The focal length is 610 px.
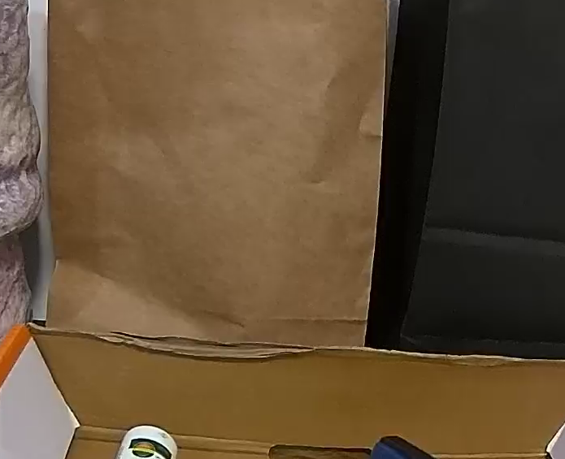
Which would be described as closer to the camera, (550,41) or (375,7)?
(550,41)

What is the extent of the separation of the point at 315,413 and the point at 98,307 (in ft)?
0.510

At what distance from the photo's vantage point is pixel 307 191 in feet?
1.148

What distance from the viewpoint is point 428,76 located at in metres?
0.318

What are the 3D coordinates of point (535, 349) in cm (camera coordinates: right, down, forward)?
(15.8, 6.9, 34.6)

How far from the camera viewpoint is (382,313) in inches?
14.60

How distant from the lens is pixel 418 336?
1.107ft

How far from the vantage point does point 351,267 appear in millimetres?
364

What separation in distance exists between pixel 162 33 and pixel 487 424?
290mm

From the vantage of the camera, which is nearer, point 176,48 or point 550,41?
point 550,41

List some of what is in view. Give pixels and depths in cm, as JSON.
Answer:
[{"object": "open cardboard box", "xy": [312, 393], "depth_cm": 30.8}]

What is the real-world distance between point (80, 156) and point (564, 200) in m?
0.287

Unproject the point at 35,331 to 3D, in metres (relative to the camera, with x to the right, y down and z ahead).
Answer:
(-0.123, 0.050, 0.282)

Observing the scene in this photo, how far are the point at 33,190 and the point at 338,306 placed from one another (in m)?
0.198

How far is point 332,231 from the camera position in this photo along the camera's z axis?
0.357 m

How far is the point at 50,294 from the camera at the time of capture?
376mm

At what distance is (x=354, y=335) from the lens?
0.373 m

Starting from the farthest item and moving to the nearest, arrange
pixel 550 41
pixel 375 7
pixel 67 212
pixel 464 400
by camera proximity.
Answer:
pixel 67 212 → pixel 375 7 → pixel 464 400 → pixel 550 41
